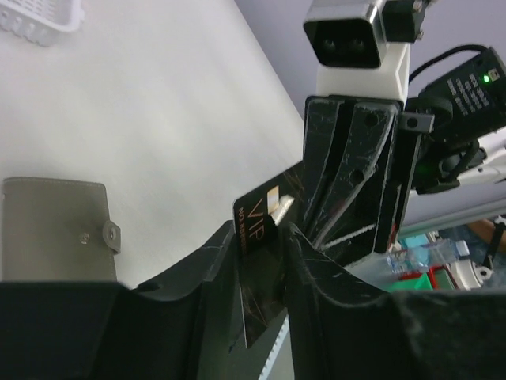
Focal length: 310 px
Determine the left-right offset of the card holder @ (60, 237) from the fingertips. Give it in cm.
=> left by 16.4 cm
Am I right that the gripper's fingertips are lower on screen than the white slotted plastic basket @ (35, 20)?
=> yes
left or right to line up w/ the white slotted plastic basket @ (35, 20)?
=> left
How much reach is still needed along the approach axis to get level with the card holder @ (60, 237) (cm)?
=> 5.0 cm
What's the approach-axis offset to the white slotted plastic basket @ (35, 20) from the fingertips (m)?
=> 0.207 m
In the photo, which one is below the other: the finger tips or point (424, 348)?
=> point (424, 348)
